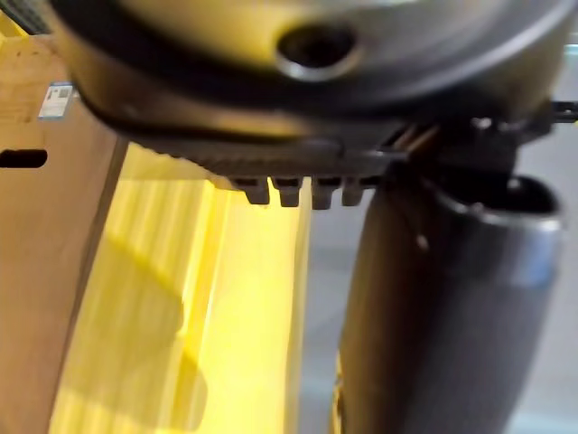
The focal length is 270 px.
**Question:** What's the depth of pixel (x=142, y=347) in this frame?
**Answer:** The camera is 4 in from pixel (x=142, y=347).

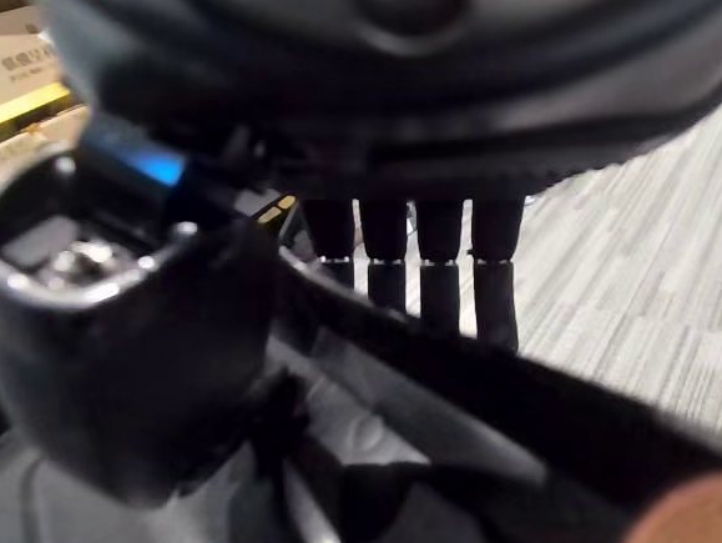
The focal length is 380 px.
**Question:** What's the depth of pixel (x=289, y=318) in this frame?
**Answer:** The camera is 3 in from pixel (x=289, y=318).

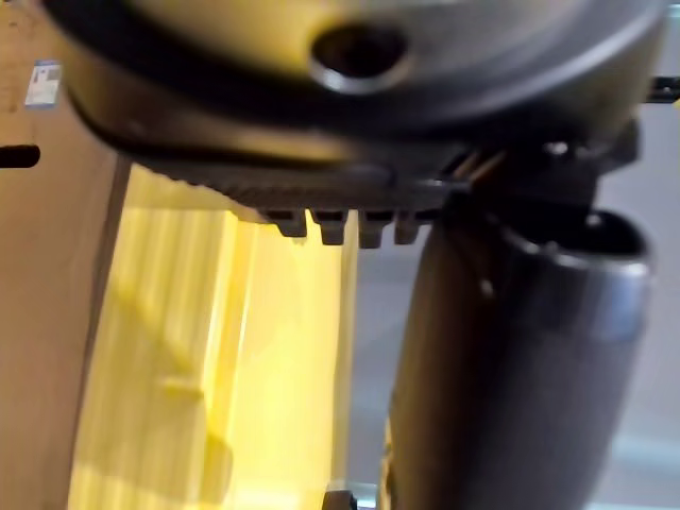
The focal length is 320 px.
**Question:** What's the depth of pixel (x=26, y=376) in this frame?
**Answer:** The camera is 11 in from pixel (x=26, y=376).

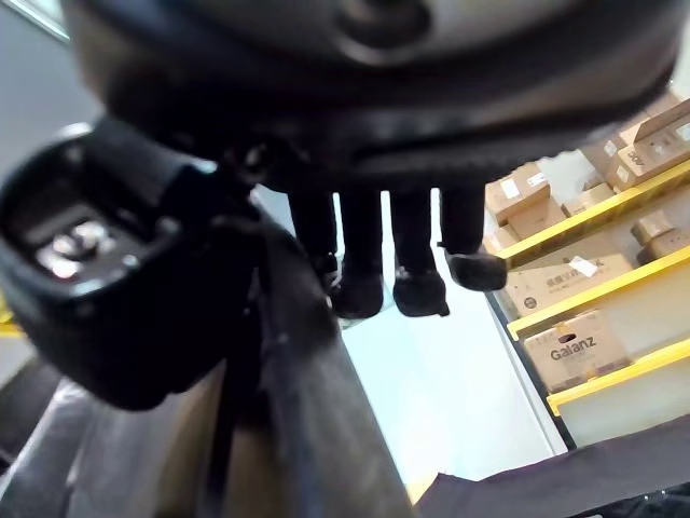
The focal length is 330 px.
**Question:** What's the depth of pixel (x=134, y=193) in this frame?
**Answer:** The camera is 2 in from pixel (x=134, y=193).

